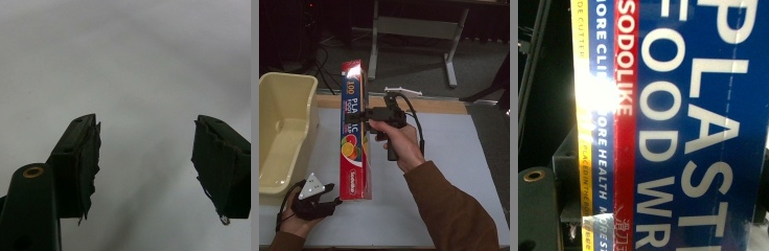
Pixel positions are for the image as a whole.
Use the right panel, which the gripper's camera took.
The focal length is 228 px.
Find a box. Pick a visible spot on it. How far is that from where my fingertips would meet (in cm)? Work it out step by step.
Where the fingertips would meet: at (649, 138), depth ≈ 11.2 cm
Box: at (677, 125), depth ≈ 6.4 cm
Ahead = object depth − fingertip depth = 6.4 − 11.2 = -4.8 cm
Right of the fingertips ≈ 0.4 cm
Down from the fingertips ≈ -0.6 cm
Total distance = √(ahead² + right² + down²) = √((-4.8)² + 0.4² + (-0.6)²) = 4.9 cm
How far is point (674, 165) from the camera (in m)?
0.067
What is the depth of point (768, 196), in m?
0.075
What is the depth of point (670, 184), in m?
0.069
